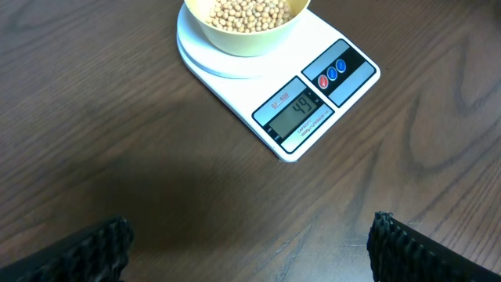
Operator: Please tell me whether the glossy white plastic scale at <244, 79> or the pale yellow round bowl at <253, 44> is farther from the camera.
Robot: glossy white plastic scale
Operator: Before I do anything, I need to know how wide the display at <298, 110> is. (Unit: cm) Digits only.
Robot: 2.1
